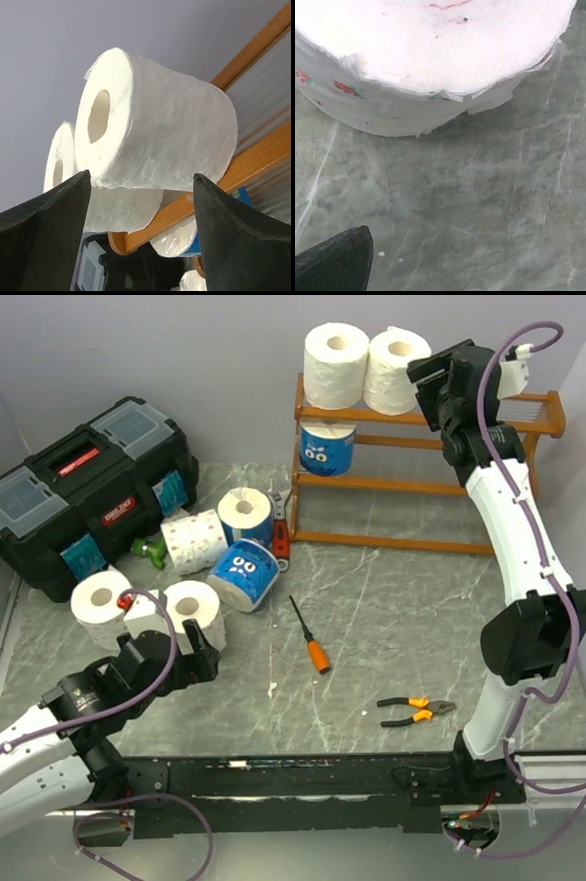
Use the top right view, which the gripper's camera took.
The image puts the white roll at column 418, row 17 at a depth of 145 mm.
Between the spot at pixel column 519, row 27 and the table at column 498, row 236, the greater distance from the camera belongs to the table at column 498, row 236.
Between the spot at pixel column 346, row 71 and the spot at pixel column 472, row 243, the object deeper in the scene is the spot at pixel column 472, row 243.
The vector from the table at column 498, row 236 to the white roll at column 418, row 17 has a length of 158 mm.
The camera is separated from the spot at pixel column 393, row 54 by 142 mm.
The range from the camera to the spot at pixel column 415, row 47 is 144 mm.
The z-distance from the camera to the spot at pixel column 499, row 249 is 264 mm.
